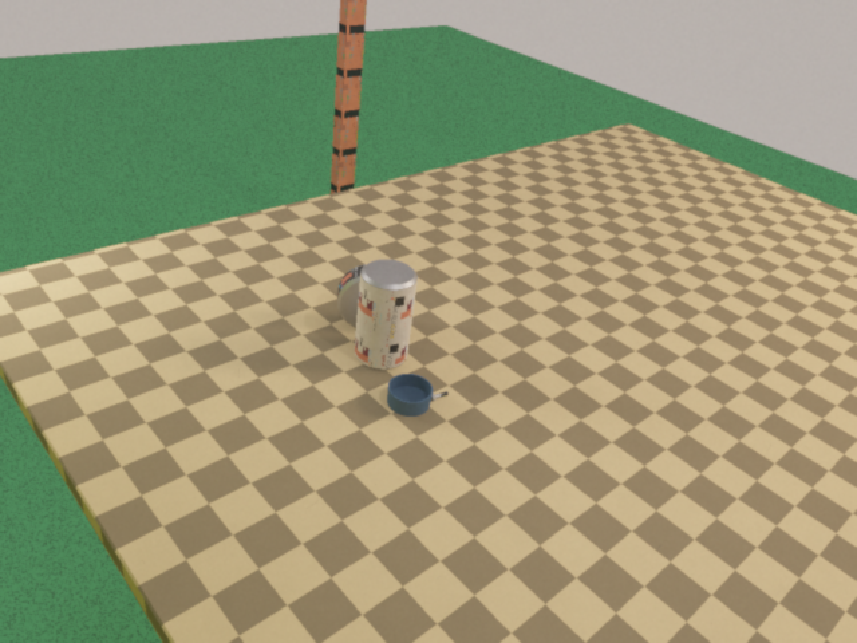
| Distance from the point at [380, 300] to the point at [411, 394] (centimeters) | 11.6 |
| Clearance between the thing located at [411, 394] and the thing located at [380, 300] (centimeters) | 3.3 |
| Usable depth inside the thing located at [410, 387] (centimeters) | 1.7 |
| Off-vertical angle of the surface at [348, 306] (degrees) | 0 |
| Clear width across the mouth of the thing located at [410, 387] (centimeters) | 4.8 |
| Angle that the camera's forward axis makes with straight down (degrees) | 56 |
